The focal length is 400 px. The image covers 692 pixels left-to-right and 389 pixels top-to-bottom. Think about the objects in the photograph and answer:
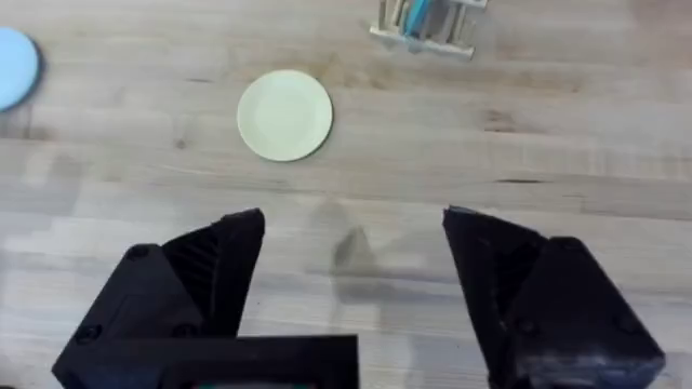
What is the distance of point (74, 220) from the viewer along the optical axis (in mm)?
474

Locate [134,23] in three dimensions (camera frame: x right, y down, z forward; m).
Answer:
(-0.281, -0.215, 0.512)

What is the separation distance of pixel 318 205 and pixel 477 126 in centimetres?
20.9

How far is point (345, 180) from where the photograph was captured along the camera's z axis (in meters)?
0.465

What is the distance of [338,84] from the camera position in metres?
0.484

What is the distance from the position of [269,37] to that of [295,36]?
3.3 cm

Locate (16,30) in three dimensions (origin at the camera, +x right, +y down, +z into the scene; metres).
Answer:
(-0.438, -0.208, 0.518)

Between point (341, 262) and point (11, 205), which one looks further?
point (11, 205)

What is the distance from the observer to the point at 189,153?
1.573 feet

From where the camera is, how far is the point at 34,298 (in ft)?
1.514

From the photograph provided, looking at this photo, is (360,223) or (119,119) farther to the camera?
(119,119)

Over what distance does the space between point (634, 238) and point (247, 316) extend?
0.441m

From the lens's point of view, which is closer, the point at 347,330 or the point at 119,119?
the point at 347,330

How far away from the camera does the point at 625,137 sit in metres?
0.457

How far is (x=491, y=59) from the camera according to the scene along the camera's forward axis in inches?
18.92

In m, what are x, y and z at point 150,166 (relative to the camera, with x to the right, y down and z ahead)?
(-0.243, -0.027, 0.479)

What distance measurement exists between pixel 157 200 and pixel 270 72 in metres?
0.206

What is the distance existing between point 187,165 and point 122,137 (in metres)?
0.092

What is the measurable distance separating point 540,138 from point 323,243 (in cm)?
28.0

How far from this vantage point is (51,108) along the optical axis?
49.8 centimetres

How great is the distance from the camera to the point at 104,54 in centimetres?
50.7
